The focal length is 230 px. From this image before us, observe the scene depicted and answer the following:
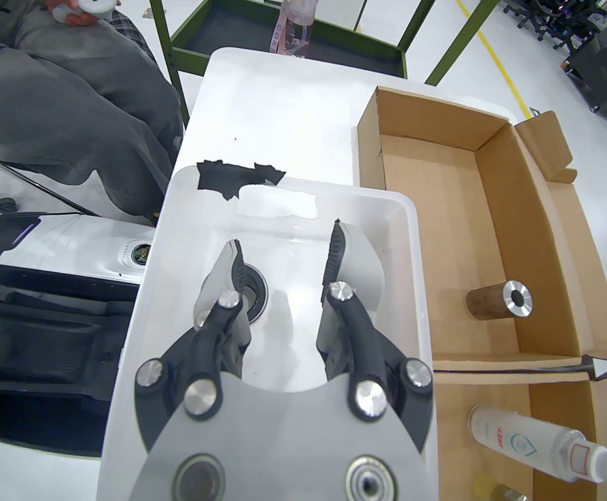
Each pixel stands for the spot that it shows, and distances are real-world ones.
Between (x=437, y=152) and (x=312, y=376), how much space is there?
14.39 inches

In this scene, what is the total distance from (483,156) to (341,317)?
416mm

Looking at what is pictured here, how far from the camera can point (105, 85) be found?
1.314 ft

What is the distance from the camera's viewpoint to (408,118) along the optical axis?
1.027ft

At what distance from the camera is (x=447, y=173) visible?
0.33 meters

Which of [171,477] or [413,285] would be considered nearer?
[171,477]

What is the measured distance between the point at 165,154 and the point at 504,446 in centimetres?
67.5

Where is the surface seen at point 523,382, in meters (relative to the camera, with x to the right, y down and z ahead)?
(0.202, 0.124, 0.177)

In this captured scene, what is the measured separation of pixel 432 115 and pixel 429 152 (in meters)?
0.06

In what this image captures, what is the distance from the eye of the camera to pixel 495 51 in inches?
73.72

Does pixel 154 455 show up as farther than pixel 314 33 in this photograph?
No

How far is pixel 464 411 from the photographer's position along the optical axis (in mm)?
224

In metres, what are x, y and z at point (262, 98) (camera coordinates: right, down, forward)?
(-0.049, -0.220, 0.343)

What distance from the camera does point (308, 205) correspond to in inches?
8.13

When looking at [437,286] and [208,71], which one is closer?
[437,286]

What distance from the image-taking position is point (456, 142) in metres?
0.34

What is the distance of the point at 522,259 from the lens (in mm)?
266
